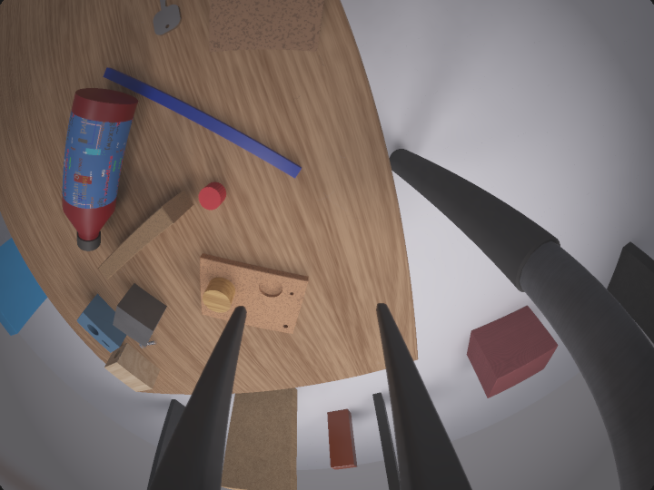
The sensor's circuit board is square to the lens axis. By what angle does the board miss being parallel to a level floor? 30°
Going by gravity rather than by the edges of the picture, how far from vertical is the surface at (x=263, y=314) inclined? 90°
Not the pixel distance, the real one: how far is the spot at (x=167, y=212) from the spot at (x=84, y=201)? 8.7 cm
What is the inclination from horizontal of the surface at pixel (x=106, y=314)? 90°
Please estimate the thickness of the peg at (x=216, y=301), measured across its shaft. 3.1 cm
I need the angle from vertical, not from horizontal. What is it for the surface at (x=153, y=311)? 0°
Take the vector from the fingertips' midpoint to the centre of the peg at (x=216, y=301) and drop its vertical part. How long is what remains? 12.0 cm
